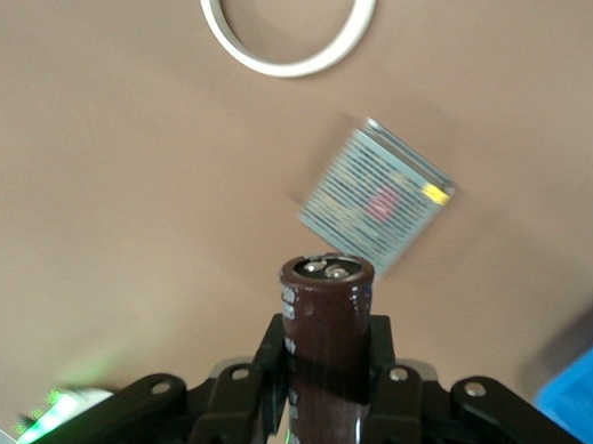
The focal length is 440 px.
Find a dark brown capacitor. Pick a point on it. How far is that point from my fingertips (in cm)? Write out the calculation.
Where the fingertips would meet: at (330, 354), depth ≈ 16.4 cm
Dark brown capacitor: at (327, 288), depth ≈ 12.5 cm
Ahead = object depth - fingertip depth = 12.5 - 16.4 = -3.9 cm
Right of the fingertips ≈ 0.2 cm
Down from the fingertips ≈ -3.4 cm
Straight-line distance = sqrt(ahead^2 + right^2 + down^2) = sqrt((-3.9)^2 + 0.2^2 + (-3.4)^2) = 5.2 cm
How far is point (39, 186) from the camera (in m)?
0.55
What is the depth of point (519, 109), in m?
0.39
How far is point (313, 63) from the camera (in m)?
0.40
